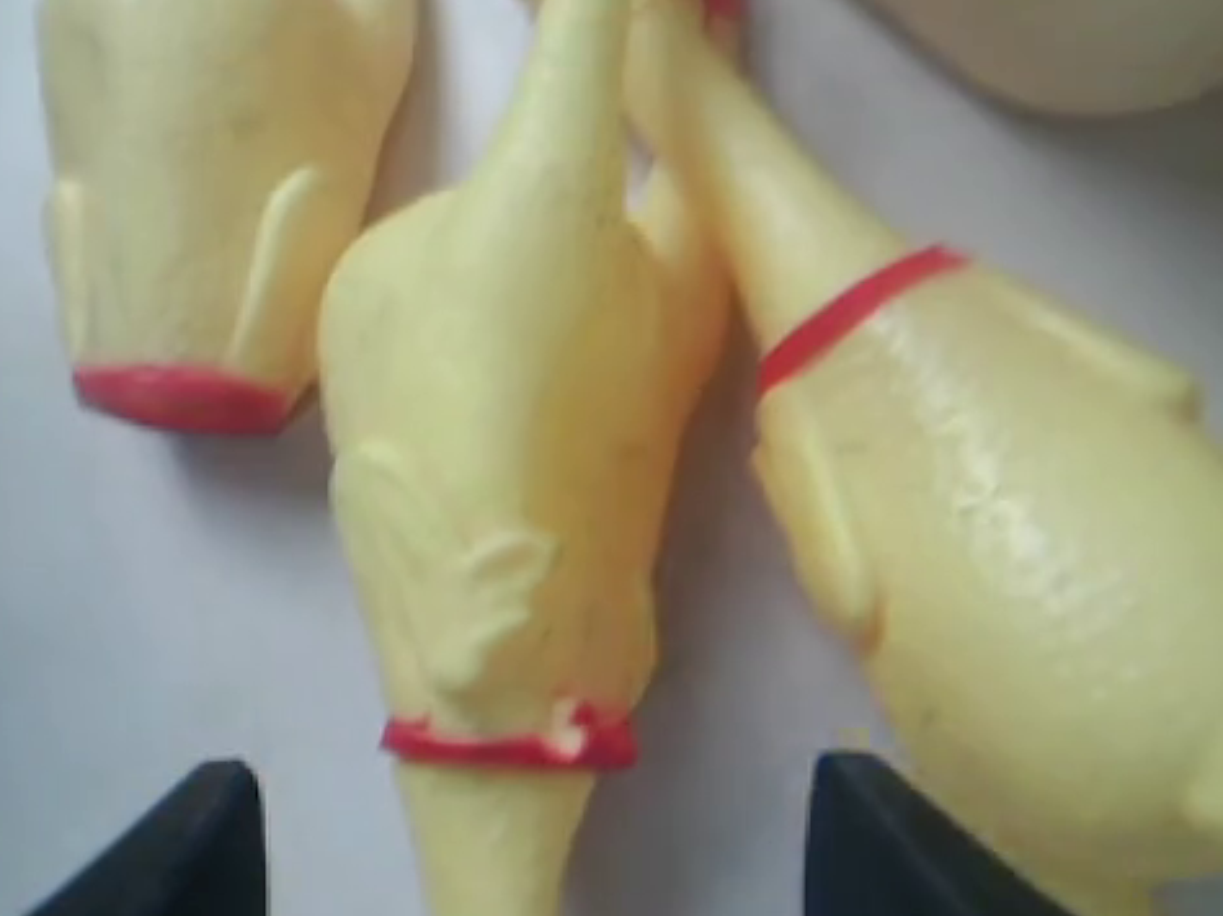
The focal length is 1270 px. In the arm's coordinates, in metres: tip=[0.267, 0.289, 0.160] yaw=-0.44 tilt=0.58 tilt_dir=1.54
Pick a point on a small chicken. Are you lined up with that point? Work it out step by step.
Small chicken: at (225, 78)
Going straight down, the gripper lands at: (713, 777)
Error right in the image: about -0.097 m
Error up in the image: about 0.148 m
Image right, in the arm's axes = (cos(yaw), sin(yaw)) = (cos(-0.44), sin(-0.44)) = (0.905, -0.426)
Image up, in the arm's axes = (-sin(yaw), cos(yaw)) = (0.426, 0.905)
Move = error right * image right + error up * image up = -0.097 * (0.905, -0.426) + 0.148 * (0.426, 0.905) = (-0.025, 0.175) m
Goal = tip + move = (0.267, 0.289) + (-0.025, 0.175) = (0.242, 0.464) m
Distance to move = sqrt((-0.025)^2 + 0.175^2) = 0.177 m
Lined up (within 0.02 m)? 0.177 >= 0.02, so no
